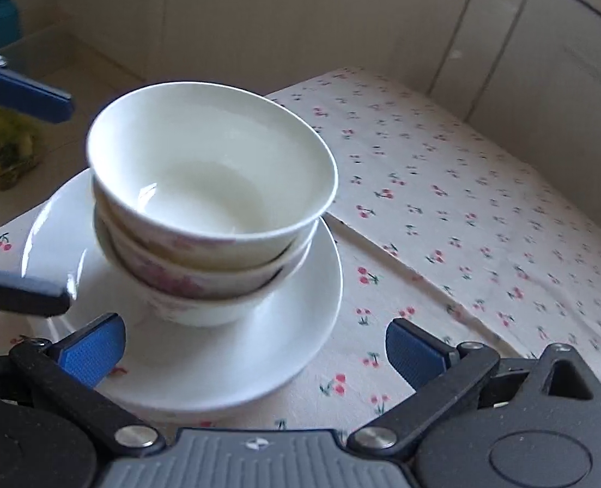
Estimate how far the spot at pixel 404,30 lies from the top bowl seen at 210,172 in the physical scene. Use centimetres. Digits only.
60.4
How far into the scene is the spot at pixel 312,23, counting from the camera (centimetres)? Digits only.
73.5
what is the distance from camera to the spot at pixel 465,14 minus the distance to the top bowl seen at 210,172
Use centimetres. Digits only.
35.3
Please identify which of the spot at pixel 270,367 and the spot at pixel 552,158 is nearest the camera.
spot at pixel 270,367
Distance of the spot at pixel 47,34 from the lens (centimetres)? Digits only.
114.6
